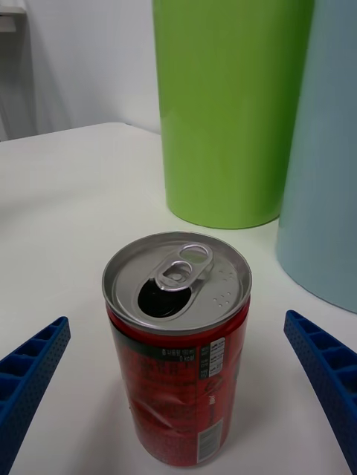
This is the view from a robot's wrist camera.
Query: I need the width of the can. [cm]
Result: Somewhere near 4.6 centimetres.
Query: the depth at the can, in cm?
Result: 8.3 centimetres or so.
